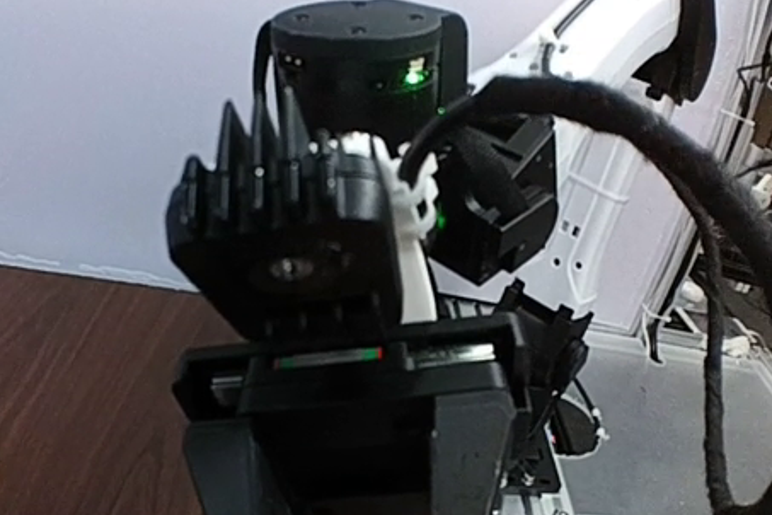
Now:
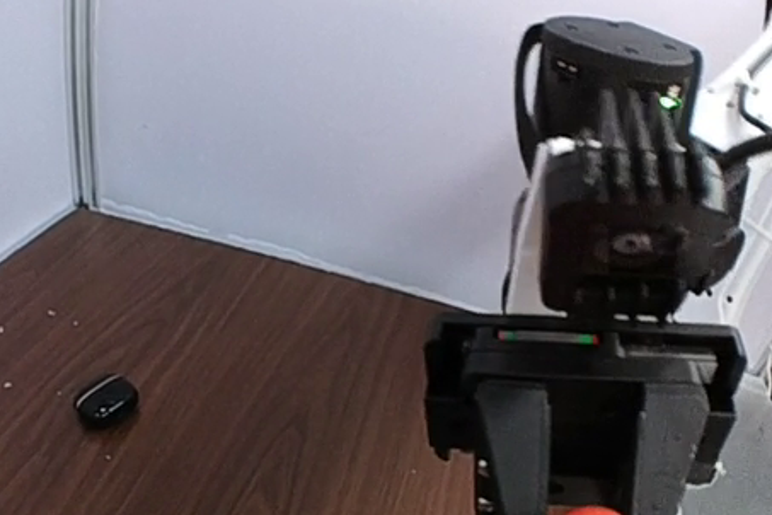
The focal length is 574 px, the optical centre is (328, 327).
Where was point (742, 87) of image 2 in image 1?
[546, 47]
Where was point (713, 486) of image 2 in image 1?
[594, 455]
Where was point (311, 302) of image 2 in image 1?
[160, 323]
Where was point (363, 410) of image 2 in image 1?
hidden
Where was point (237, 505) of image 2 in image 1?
out of view
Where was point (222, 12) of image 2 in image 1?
[49, 39]
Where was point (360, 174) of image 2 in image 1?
hidden
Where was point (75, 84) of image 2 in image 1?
out of view
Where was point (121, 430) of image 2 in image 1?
out of view
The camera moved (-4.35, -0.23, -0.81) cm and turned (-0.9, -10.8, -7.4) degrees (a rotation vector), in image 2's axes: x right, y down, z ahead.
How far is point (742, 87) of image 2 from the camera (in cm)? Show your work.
In image 1: (546, 47)
Lens distortion: too large to triangulate
Depth ≈ 24.8 cm
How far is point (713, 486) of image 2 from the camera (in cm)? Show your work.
In image 1: (594, 455)
Lens distortion: too large to triangulate
Depth ≈ 47.4 cm
